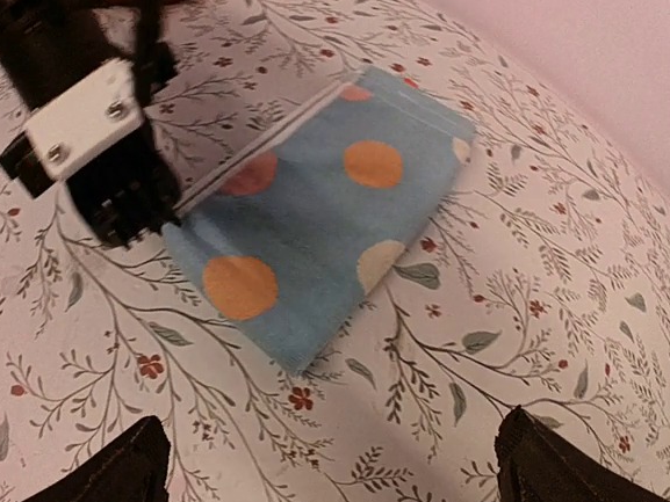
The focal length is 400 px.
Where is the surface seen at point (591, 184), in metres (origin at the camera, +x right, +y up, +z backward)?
(0.270, 0.067, -0.352)

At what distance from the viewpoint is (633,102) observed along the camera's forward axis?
1.200ft

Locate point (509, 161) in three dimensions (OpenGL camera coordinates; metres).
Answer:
(0.162, 0.082, -0.338)

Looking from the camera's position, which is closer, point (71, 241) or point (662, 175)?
point (71, 241)

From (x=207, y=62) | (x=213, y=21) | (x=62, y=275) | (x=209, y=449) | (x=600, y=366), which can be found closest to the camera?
(x=209, y=449)

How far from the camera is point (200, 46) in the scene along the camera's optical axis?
0.34 metres

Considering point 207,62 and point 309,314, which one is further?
point 207,62

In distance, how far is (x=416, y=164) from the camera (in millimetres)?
294

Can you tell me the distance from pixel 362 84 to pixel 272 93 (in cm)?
8.5

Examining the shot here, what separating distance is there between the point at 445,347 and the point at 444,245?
2.98 inches

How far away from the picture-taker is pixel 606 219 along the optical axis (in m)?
0.33

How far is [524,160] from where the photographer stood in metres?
0.34

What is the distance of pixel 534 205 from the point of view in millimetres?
317

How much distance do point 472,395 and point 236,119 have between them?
0.27 metres

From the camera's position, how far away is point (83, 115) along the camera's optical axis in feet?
0.38

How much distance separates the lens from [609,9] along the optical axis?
0.32 meters

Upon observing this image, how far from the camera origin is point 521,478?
81 mm

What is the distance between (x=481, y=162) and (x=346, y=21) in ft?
0.77

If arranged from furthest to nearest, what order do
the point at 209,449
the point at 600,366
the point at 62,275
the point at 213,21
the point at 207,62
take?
the point at 213,21 > the point at 207,62 > the point at 600,366 > the point at 62,275 > the point at 209,449

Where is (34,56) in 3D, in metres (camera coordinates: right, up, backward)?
(-0.136, 0.087, -0.128)

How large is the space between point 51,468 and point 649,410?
43.1 centimetres

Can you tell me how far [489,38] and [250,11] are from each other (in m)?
0.32

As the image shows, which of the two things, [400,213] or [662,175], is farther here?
[662,175]
